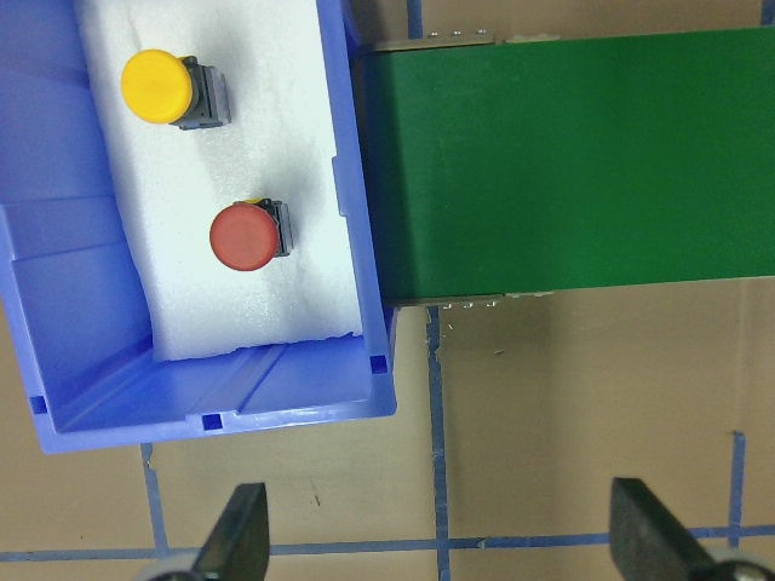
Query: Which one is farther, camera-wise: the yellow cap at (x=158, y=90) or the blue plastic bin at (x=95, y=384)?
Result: the blue plastic bin
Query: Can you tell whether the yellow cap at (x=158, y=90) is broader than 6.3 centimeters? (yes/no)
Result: no
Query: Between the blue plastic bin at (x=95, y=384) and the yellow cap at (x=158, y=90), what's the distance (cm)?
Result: 18.2 centimeters
